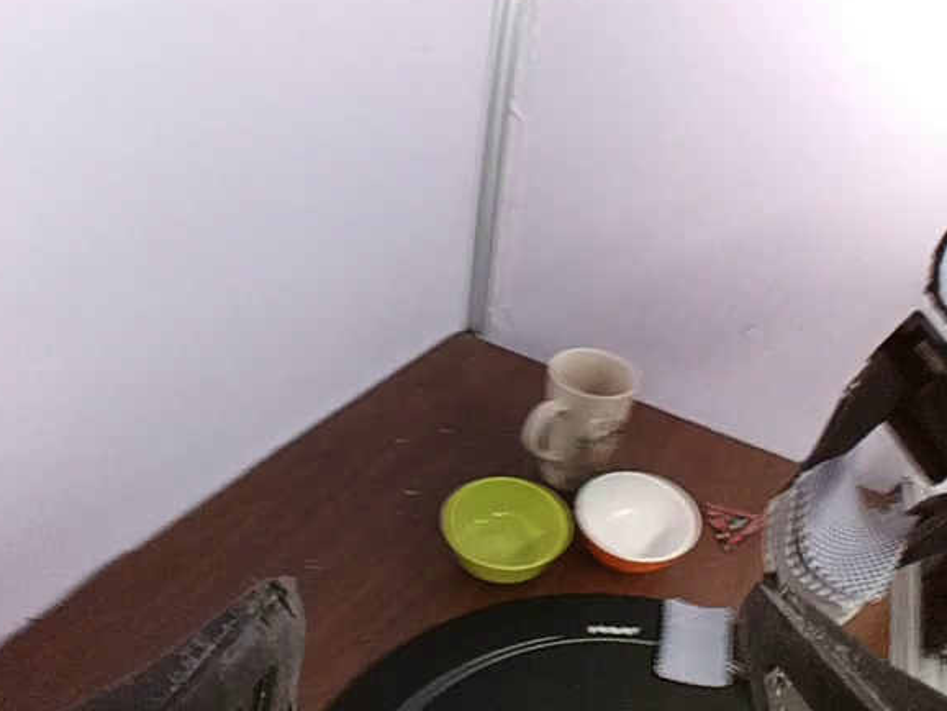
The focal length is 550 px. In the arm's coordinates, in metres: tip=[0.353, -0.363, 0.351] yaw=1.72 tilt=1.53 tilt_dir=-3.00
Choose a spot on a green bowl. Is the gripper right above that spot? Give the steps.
Green bowl: pixel (507, 526)
Going straight down, the gripper lands: below the picture
Error right in the picture ≈ 0.014 m
Error up in the picture ≈ 0.316 m
Picture right, in the arm's axes = (cos(yaw), sin(yaw)) = (cos(1.72), sin(1.72)) = (-0.149, 0.989)
Picture up, in the arm's axes = (-sin(yaw), cos(yaw)) = (-0.989, -0.149)
Move = error right · picture right + error up · picture up = 0.014 · (-0.149, 0.989) + 0.316 · (-0.989, -0.149) = (-0.315, -0.033) m
Target = tip + move = (0.353, -0.363) + (-0.315, -0.033) = (0.038, -0.396) m
Distance to move = √((-0.315)² + (-0.033)²) = 0.317 m
Lined up (within 0.02 m)? 0.317 ≥ 0.02, so no
